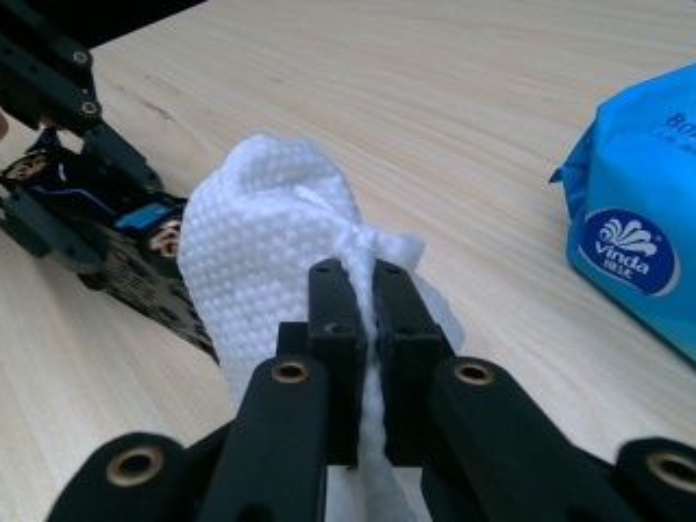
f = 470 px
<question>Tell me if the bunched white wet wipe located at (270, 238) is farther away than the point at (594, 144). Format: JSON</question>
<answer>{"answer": false}</answer>
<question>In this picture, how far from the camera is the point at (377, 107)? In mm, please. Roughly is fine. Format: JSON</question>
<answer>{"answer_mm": 308}</answer>
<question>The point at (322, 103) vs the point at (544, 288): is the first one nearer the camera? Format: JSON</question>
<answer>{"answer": false}</answer>
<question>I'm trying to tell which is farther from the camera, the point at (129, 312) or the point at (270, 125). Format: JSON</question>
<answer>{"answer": "point at (270, 125)"}</answer>
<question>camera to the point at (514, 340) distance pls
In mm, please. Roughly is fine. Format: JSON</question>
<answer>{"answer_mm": 180}</answer>
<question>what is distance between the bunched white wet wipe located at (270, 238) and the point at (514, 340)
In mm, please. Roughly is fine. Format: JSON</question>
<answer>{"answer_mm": 108}</answer>
